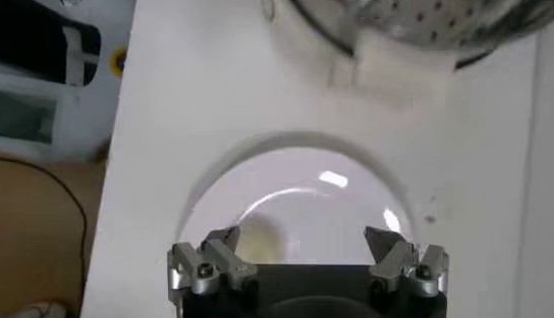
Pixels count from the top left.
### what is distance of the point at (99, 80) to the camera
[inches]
35.7

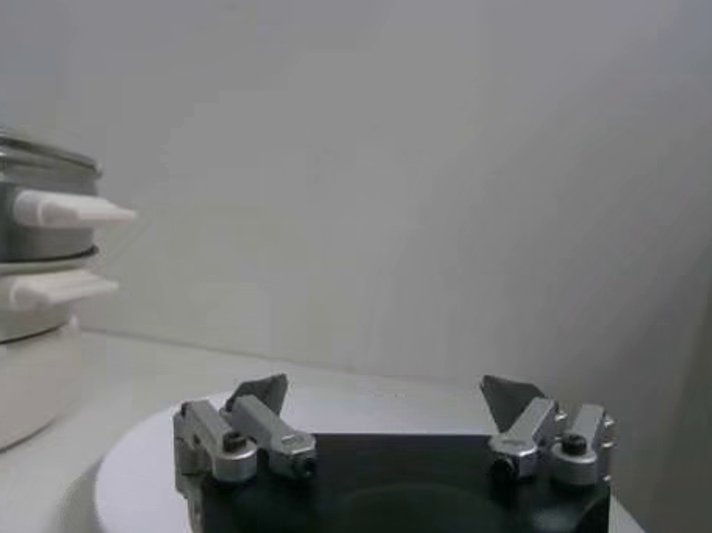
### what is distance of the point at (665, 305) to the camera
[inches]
27.8

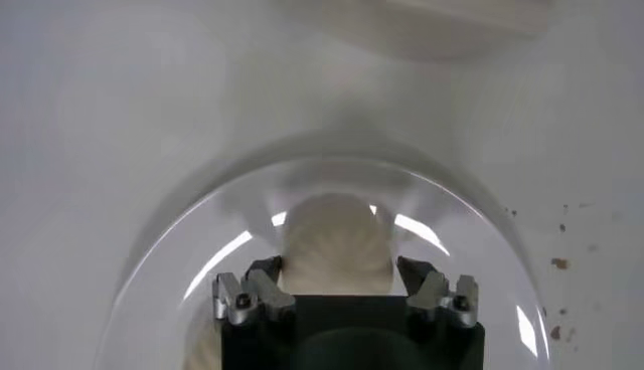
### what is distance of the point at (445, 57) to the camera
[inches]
10.1

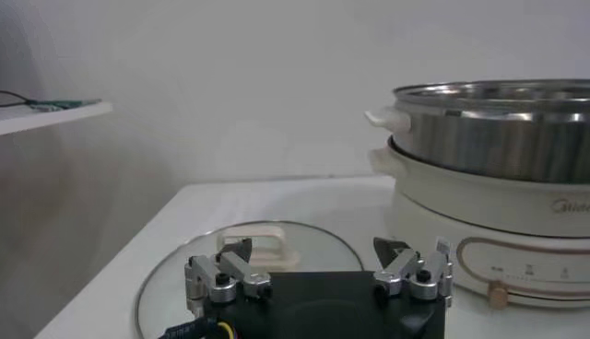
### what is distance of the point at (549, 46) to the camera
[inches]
24.9

